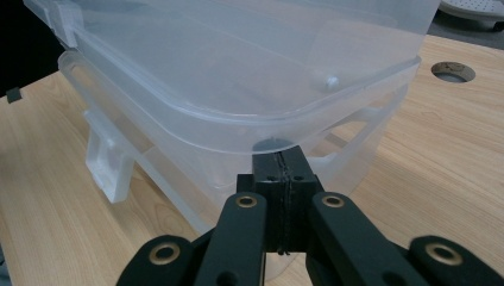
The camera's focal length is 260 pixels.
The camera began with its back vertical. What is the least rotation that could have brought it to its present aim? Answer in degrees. 47
